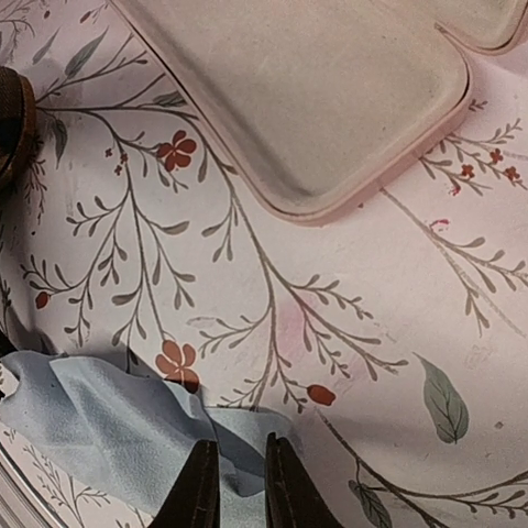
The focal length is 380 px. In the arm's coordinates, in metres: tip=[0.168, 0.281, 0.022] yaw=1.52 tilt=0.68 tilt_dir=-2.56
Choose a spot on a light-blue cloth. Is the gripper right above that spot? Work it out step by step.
Light-blue cloth: at (120, 431)
Where the gripper would land: (241, 453)
Offset right in the picture ≈ -0.051 m
Offset up in the picture ≈ -0.005 m (measured parallel to the ground, though from here the point appears above the landing spot)
Picture right, in the arm's axes = (cos(yaw), sin(yaw)) = (cos(1.52), sin(1.52)) = (0.051, 0.999)
Picture up, in the arm's axes = (-sin(yaw), cos(yaw)) = (-0.999, 0.051)
Move = offset right × picture right + offset up × picture up = -0.051 × (0.051, 0.999) + (-0.005) × (-0.999, 0.051) = (0.002, -0.051) m
Target = tip + move = (0.168, 0.281) + (0.002, -0.051) = (0.170, 0.230) m
Distance to move = √(0.002² + (-0.051)²) = 0.051 m
Lined up (within 0.02 m)? 0.051 ≥ 0.02, so no
